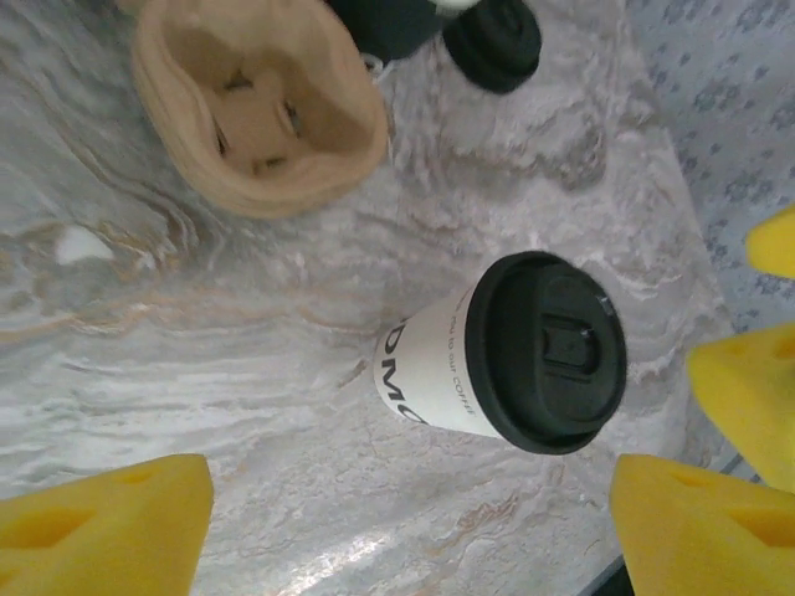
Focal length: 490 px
What is the remaining forward travel for the fingers to reach the unheld coffee cup?
Answer:
That'd be 92mm.
Can you confirm the jaws are lined up with the unheld coffee cup to within 20mm?
Answer:
no
